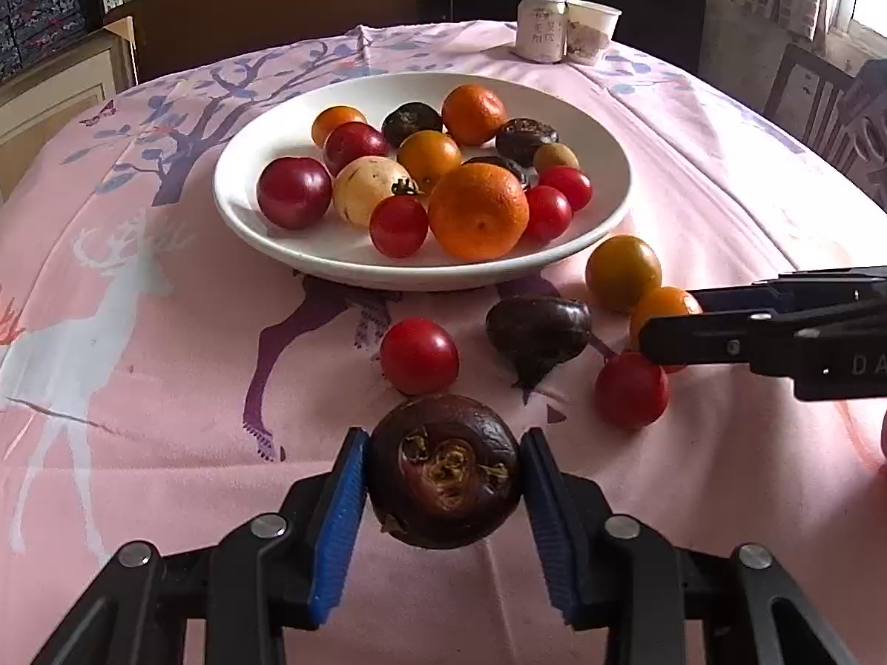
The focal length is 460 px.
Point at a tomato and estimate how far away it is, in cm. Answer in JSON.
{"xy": [417, 356], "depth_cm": 16.7}
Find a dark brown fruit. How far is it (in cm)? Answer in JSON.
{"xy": [443, 471], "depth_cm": 10.4}
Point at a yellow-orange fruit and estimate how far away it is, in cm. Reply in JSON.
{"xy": [624, 273], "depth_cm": 19.5}
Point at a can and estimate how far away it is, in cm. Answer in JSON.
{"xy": [540, 27], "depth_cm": 47.2}
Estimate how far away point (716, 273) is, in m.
0.236
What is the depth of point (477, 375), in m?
0.188
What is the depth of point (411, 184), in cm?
21.9
